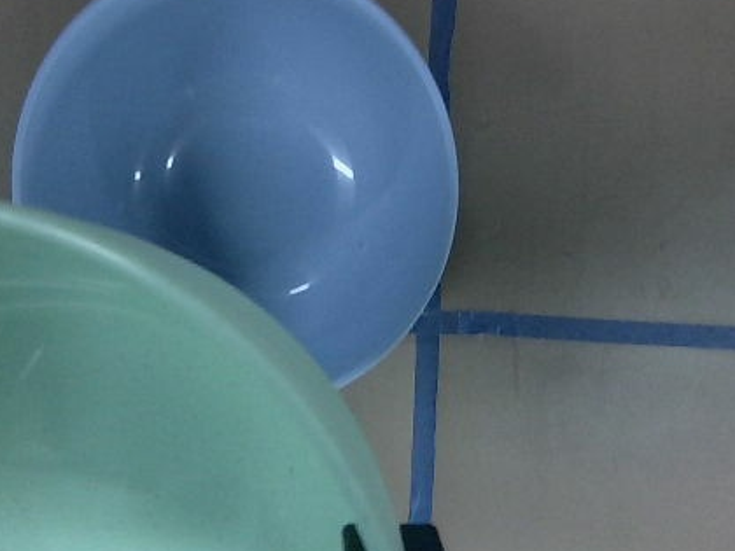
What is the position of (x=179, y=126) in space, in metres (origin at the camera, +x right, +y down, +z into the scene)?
(-0.076, -0.060, 0.324)

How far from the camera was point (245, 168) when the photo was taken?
1.088 ft

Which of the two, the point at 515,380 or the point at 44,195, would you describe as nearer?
the point at 44,195

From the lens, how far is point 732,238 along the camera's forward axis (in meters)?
0.352

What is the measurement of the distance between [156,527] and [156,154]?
0.597 ft

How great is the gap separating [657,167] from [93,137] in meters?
0.228

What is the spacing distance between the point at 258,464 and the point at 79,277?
5.4 cm

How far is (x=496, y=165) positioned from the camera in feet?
1.133

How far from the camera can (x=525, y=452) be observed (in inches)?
14.01

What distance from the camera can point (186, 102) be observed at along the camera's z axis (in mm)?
321

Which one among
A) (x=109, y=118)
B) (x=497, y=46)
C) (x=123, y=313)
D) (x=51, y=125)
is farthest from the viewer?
(x=497, y=46)

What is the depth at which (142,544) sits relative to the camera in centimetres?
17.9

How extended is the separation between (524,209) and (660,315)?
7.5cm

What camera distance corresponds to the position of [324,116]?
328mm

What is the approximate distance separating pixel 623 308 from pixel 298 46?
0.574 feet

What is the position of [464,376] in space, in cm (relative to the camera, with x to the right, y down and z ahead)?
(4.2, 4.4, 35.2)

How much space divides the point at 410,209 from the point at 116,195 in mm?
113

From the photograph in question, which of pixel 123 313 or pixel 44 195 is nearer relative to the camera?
pixel 123 313

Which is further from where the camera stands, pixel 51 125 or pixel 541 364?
pixel 541 364

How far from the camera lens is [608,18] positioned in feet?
1.123

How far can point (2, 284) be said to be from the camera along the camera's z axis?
164mm

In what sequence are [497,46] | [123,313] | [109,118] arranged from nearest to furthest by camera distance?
[123,313] < [109,118] < [497,46]

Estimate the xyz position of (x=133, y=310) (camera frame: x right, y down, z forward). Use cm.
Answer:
(-4.9, 0.7, 16.8)
